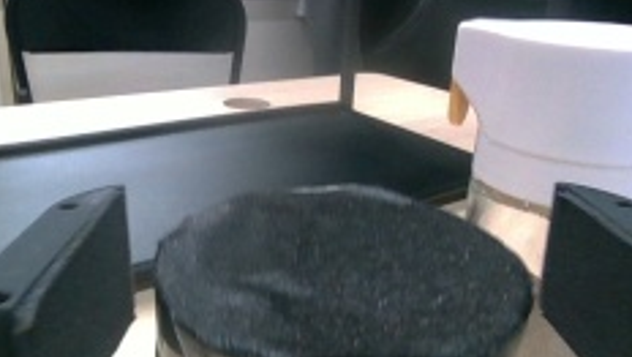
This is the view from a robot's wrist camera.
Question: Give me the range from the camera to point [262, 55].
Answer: 198.3 cm.

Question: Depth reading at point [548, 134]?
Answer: 15.1 cm.

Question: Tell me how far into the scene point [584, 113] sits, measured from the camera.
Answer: 14.4 cm.

